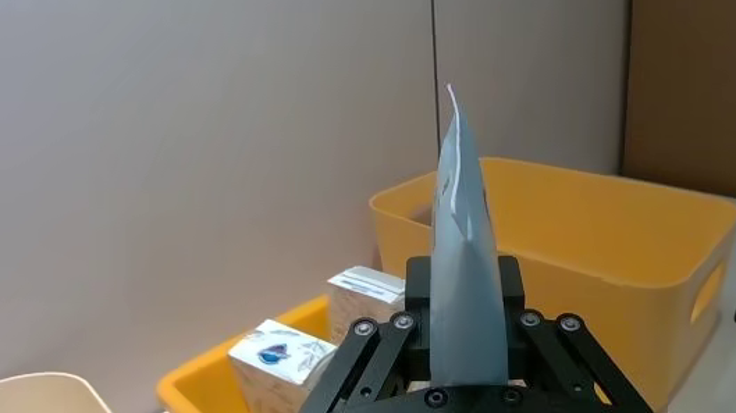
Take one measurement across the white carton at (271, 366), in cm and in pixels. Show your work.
Real span ≈ 5.6 cm
Edge pixels: (248, 407), (294, 329)
Span in the image = sqrt((294 - 248)^2 + (407 - 329)^2) = 91 px
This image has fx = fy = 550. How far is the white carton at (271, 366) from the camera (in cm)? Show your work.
Distance = focal length * real span / span in the image = 550 * 5.6 / 91 = 33.8 cm
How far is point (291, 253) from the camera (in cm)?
49.3
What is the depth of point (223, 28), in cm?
41.0
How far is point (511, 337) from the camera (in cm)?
15.9
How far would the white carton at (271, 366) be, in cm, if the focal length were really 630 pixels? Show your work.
Distance = focal length * real span / span in the image = 630 * 5.6 / 91 = 38.8 cm
